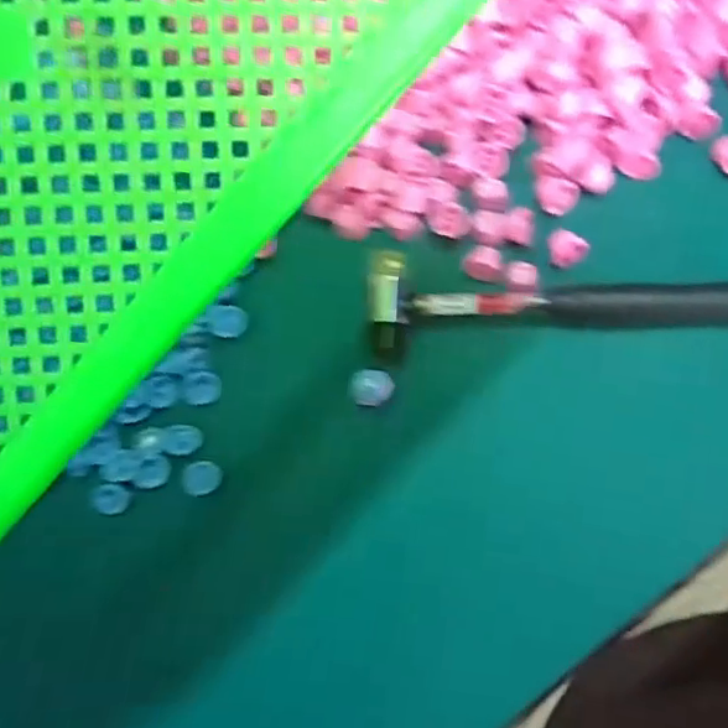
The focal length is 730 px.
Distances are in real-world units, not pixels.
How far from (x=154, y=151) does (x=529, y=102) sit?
0.776ft

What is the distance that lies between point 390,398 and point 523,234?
0.13m

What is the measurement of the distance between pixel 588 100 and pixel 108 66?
26.3 centimetres

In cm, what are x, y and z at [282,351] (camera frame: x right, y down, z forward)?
(-4.2, -0.5, 46.5)

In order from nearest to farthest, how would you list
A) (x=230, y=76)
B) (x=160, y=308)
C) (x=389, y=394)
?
(x=160, y=308), (x=230, y=76), (x=389, y=394)

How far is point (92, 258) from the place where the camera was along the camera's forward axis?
30.1 centimetres

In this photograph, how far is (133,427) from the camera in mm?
474

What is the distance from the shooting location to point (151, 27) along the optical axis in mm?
294

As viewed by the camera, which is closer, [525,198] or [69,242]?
[69,242]

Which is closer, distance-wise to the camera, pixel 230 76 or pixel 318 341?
pixel 230 76

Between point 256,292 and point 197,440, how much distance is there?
96mm

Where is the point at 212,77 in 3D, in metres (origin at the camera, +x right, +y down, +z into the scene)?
(-0.049, -0.102, 0.292)

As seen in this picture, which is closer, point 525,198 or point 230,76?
point 230,76

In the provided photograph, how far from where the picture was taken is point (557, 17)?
424 mm

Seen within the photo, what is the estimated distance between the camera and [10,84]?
0.985ft

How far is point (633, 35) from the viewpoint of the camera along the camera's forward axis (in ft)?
1.37

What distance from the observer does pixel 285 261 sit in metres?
0.47

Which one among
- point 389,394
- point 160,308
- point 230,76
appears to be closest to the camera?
point 160,308

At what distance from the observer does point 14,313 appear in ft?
1.00

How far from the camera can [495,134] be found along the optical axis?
0.45 m

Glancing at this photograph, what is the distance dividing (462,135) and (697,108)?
5.51 inches

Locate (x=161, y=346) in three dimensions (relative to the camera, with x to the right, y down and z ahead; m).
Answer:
(-0.051, -0.003, 0.216)

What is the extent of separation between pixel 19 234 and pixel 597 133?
11.84 inches
